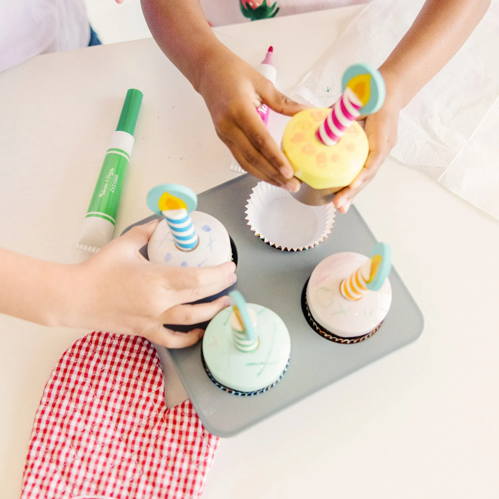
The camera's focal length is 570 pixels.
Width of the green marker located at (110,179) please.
18mm
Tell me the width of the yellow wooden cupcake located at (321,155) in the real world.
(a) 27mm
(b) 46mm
b
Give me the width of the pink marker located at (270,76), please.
15mm
